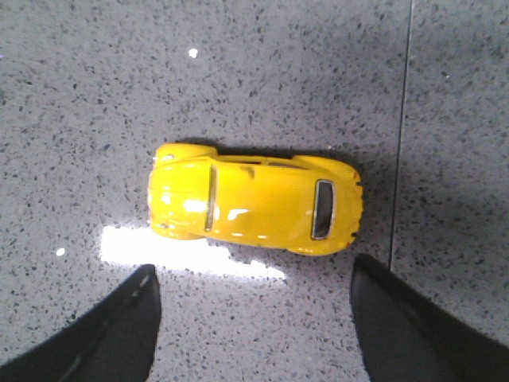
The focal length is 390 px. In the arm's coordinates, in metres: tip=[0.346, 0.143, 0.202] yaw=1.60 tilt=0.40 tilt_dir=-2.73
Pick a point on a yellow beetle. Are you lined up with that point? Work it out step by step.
Yellow beetle: pixel (297, 204)
Where the gripper would land: (281, 254)
Gap right in the image ≈ 0.008 m
Gap up in the image ≈ 0.022 m
Image right, in the arm's axes = (cos(yaw), sin(yaw)) = (cos(1.60), sin(1.60)) = (-0.029, 1.000)
Image up, in the arm's axes = (-sin(yaw), cos(yaw)) = (-1.000, -0.029)
Move = gap right × image right + gap up × image up = 0.008 × (-0.029, 1.000) + 0.022 × (-1.000, -0.029) = (-0.022, 0.007) m
Goal = tip + move = (0.346, 0.143) + (-0.022, 0.007) = (0.324, 0.150) m
Length of the move = √((-0.022)² + 0.007²) = 0.023 m
Lined up (within 0.02 m)? 0.023 ≥ 0.02, so no
